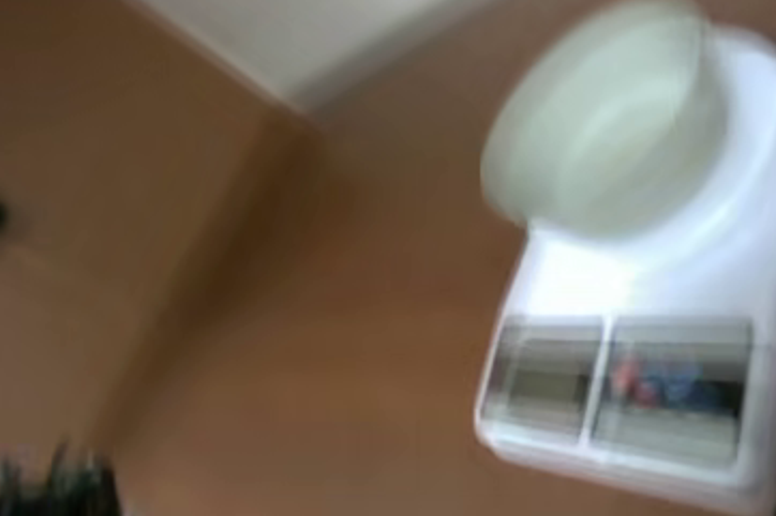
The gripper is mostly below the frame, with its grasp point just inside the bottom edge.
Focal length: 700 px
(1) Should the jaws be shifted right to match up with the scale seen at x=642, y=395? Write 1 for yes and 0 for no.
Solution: 1
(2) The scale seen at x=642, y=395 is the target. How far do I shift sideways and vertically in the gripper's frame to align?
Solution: 76 millimetres to the right and 107 millimetres down
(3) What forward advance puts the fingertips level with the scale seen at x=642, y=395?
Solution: 168 millimetres
